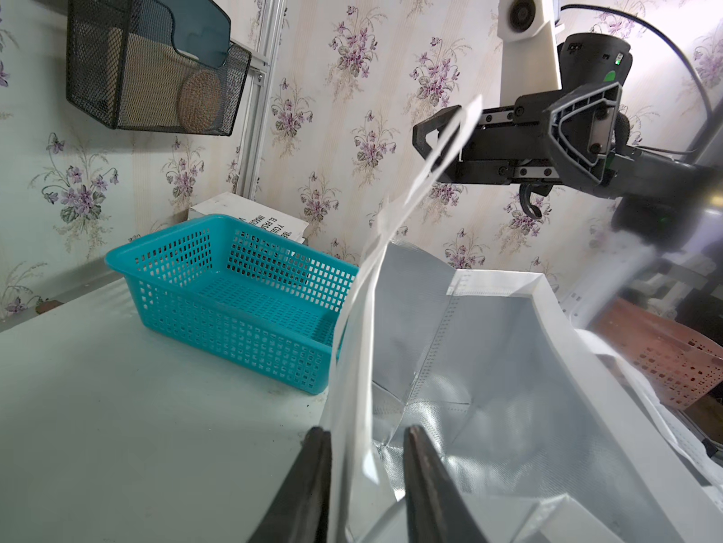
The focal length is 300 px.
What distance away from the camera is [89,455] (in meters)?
0.299

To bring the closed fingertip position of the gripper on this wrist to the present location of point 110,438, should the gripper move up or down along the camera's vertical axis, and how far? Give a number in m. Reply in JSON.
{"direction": "down", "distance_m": 0.109}

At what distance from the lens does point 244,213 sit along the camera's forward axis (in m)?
0.704

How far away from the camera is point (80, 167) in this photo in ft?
1.483

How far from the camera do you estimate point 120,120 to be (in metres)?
0.382

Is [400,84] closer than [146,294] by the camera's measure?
No

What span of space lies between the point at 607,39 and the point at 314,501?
0.384 m

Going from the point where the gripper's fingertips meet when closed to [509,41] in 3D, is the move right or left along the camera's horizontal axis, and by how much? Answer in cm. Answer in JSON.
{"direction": "right", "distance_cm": 12.0}

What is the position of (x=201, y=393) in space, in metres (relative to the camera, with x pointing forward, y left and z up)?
(0.391, 0.201, -0.144)

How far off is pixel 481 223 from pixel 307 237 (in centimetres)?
50.8

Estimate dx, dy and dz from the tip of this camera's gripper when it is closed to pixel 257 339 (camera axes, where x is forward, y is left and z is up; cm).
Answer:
(30.3, 13.7, -3.2)

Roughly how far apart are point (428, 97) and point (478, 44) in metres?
0.150

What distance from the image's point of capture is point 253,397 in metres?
0.410

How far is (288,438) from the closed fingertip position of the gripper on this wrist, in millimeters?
329

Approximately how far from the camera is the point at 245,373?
0.437 metres

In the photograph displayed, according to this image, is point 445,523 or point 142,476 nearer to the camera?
point 445,523

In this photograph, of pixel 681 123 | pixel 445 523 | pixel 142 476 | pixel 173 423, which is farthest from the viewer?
pixel 681 123

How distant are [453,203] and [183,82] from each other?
0.644m

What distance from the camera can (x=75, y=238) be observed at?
478 millimetres

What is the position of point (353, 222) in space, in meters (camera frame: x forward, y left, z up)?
(0.889, 0.023, 0.135)

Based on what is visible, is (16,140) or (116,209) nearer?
(16,140)

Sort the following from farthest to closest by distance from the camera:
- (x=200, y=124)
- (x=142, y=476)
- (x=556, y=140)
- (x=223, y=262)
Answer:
(x=223, y=262)
(x=200, y=124)
(x=142, y=476)
(x=556, y=140)

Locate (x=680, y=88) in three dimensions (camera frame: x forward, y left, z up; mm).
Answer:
(654, -714, 382)

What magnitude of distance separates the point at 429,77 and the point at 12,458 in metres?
0.894

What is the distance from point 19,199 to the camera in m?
0.394

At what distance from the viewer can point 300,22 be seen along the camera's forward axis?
740mm

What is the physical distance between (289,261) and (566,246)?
2.433 ft
